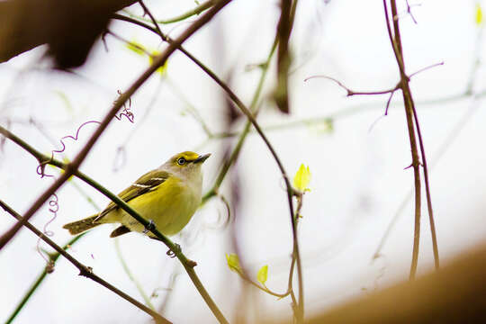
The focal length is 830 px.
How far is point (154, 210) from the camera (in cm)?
58.0
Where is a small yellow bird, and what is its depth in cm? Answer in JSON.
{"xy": [155, 198], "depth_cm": 59.2}
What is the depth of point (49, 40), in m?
0.36
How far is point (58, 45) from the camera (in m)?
0.37
